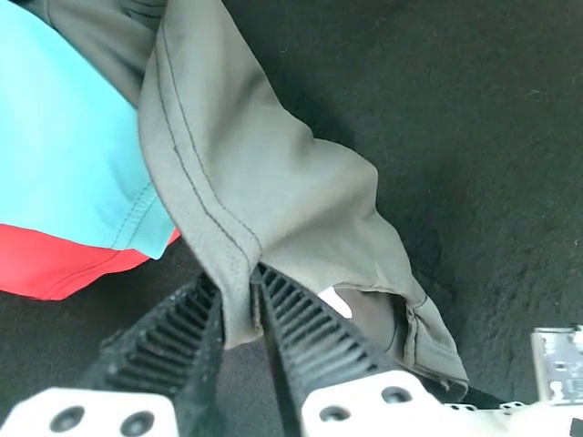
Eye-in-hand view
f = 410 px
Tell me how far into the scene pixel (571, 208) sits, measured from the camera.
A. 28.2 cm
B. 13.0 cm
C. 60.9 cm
A.

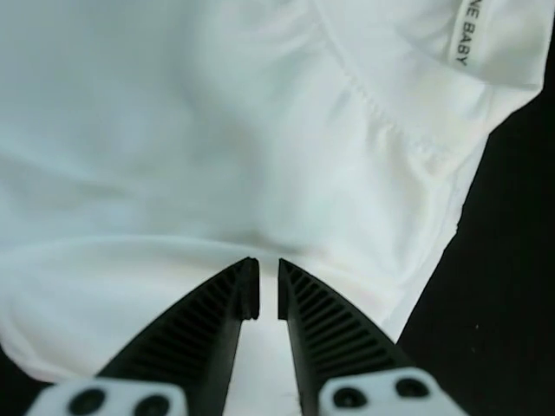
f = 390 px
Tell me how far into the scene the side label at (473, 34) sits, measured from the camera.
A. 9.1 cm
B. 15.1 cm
B.

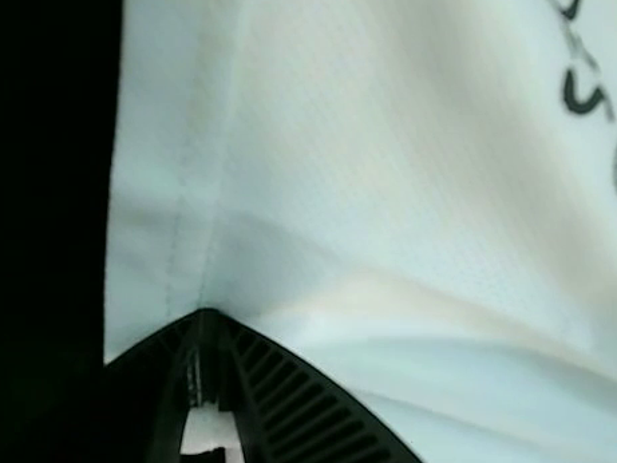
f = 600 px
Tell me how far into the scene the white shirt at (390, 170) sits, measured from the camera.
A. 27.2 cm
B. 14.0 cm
B.

